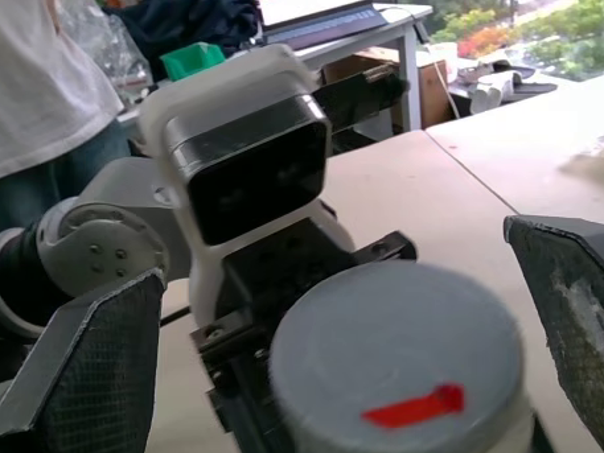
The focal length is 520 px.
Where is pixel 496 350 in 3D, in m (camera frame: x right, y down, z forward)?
(0.034, 0.022, 0.092)

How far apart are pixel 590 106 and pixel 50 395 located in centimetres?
71.0

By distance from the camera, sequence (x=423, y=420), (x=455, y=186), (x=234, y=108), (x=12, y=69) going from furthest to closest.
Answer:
(x=12, y=69) → (x=455, y=186) → (x=234, y=108) → (x=423, y=420)

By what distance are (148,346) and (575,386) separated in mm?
70

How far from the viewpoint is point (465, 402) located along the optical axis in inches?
3.33

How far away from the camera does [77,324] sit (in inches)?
2.88

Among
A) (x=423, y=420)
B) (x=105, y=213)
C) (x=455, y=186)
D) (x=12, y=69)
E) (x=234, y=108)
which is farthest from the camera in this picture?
(x=12, y=69)

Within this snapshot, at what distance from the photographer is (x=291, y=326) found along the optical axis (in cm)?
10.4

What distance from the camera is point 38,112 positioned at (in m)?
0.898

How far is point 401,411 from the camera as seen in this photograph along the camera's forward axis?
84mm

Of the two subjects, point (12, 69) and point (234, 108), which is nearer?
point (234, 108)

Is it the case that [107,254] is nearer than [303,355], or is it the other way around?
[303,355]

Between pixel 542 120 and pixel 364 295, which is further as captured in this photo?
pixel 542 120

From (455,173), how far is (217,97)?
48.4cm

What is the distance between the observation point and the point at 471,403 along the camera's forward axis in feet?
0.277

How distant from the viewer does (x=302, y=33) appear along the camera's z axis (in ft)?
4.788

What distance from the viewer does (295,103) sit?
0.132 m

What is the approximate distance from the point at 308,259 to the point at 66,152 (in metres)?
0.885

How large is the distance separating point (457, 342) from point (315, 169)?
6.6cm

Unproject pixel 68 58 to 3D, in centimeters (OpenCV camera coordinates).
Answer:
(-41.8, -30.0, 92.4)

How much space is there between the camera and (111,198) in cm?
23.2

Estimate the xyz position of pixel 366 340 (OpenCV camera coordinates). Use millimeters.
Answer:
(12, 21, 97)
